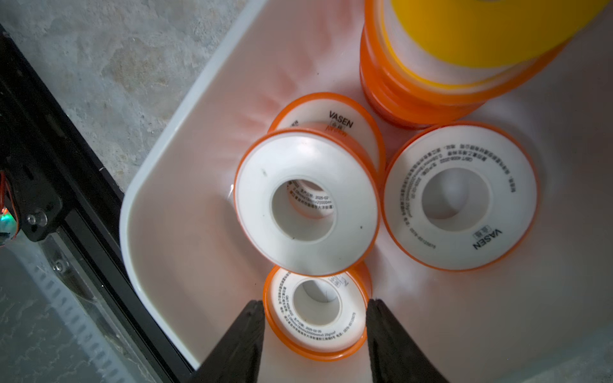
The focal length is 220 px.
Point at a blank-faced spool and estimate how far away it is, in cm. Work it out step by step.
Position in the image: (316, 158)
Endpoints: (306, 128), (306, 274)
Size in pixels = 274 − 128 = 146 px
Physical size ≈ 6.6 cm
Depth = focal length × physical size ÷ size in pixels = 220 × 6.6 ÷ 146 = 9.9 cm
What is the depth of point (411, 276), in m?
0.142
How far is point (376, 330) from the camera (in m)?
0.086
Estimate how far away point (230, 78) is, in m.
0.098
